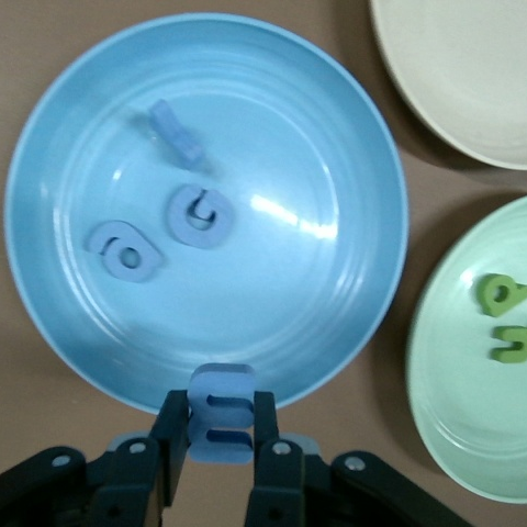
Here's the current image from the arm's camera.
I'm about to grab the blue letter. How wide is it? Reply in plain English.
roughly 0.022 metres
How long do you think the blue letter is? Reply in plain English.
Around 0.037 metres long.
